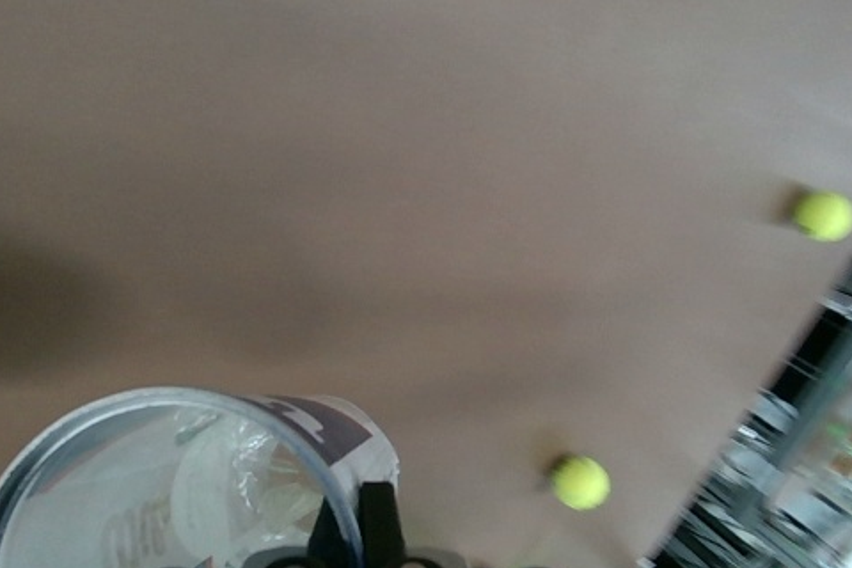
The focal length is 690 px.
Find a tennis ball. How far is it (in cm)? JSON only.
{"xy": [581, 483], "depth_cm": 87.9}
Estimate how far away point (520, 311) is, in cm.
67.3
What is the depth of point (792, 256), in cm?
105.2
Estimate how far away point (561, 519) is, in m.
1.035
